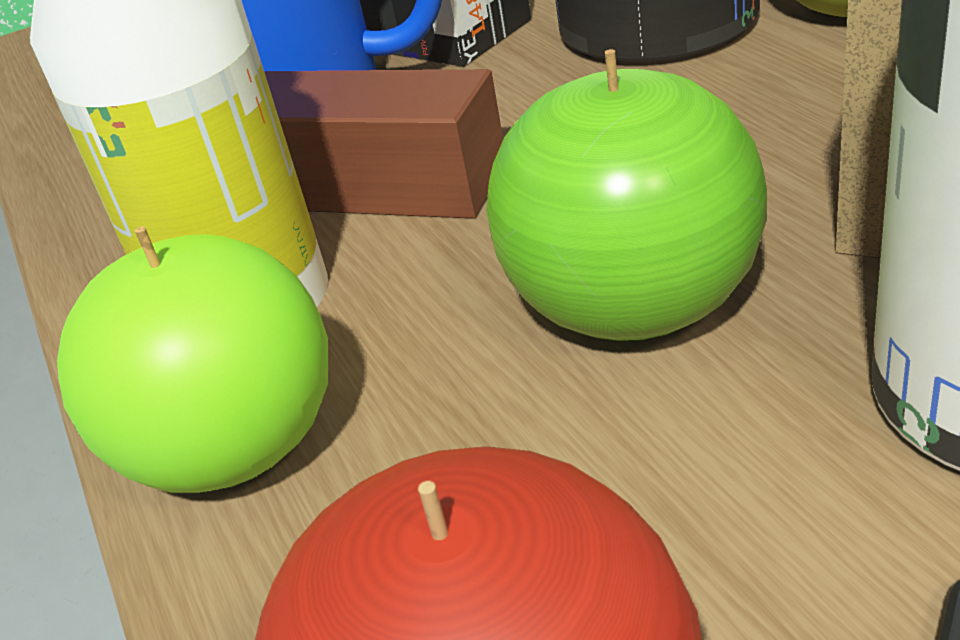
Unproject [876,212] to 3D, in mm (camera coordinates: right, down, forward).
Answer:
(111, -30, 295)

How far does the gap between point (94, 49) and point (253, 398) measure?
0.098 meters

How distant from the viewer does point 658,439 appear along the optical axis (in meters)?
0.263

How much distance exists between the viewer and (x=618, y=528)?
16.6cm

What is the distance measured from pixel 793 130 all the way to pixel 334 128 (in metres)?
0.159

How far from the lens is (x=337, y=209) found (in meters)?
0.374

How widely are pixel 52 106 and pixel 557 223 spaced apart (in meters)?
0.335

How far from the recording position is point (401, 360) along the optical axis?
30.5 cm

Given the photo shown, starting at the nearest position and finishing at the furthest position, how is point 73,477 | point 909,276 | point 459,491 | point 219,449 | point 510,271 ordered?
1. point 459,491
2. point 909,276
3. point 219,449
4. point 510,271
5. point 73,477

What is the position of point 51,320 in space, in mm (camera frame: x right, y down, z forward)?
(-143, 0, 352)

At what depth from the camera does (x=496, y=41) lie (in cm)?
46.6

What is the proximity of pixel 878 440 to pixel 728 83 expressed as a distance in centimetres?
19.3

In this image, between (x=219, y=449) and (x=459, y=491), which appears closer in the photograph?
(x=459, y=491)

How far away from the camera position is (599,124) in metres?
0.256

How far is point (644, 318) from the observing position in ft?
0.870

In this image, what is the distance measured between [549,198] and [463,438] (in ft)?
0.219

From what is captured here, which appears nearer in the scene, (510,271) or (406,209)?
(510,271)

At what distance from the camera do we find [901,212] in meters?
0.218

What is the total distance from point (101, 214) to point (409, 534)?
0.948 feet

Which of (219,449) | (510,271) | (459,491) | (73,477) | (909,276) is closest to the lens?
(459,491)

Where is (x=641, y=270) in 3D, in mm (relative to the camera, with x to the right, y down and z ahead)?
(39, -12, 254)

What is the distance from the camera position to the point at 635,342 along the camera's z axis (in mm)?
294
